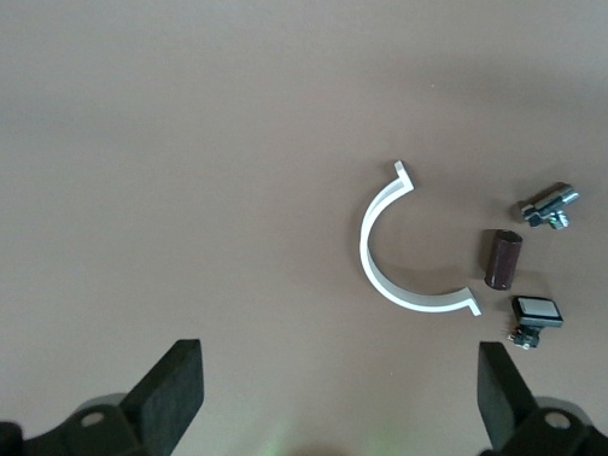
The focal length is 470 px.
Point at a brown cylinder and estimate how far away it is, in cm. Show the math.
Pixel: (501, 270)
Opposite edges: (496, 289), (510, 230)
Apparent size = √((510 − 496)² + (289 − 230)²) = 61 px
True size ≈ 6.6 cm
Distance = focal length × true size ÷ apparent size = 470 × 6.6 ÷ 61 = 50.9 cm
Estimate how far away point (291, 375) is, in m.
0.586
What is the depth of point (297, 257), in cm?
52.6
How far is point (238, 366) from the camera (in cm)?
58.1
